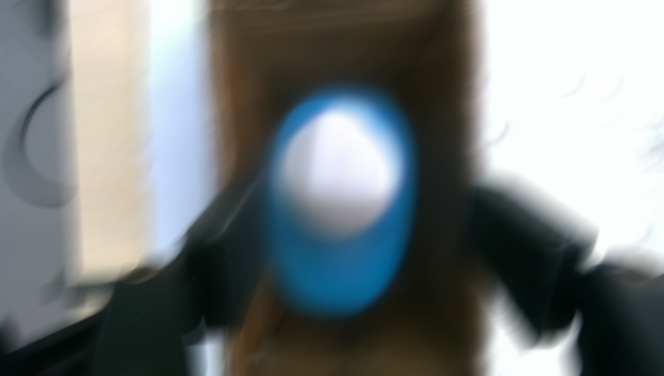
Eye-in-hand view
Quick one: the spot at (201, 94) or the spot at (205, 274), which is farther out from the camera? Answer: The spot at (201, 94)
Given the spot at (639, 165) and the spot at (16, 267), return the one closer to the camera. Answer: The spot at (639, 165)
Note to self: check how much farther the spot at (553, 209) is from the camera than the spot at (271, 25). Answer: 138 millimetres
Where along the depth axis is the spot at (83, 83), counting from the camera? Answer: 306 millimetres
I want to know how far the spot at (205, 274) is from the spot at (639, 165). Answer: 351 millimetres
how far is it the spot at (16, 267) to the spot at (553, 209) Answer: 1235 millimetres
